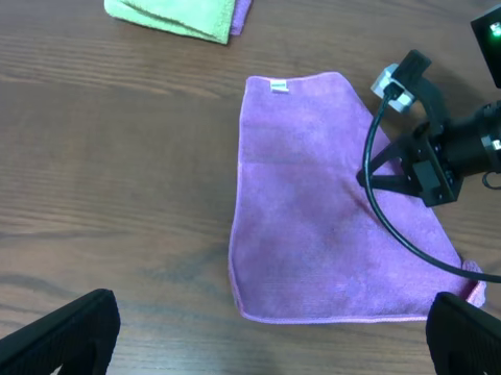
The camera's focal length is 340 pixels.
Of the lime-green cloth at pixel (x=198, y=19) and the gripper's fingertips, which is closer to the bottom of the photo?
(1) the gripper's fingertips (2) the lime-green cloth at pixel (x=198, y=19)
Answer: 1
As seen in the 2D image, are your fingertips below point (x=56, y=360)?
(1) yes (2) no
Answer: 2
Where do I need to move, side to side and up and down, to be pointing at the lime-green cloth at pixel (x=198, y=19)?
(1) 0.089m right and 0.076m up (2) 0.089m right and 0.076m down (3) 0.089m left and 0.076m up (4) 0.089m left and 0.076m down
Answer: 3
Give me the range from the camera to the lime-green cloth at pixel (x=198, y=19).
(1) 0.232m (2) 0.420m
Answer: 2
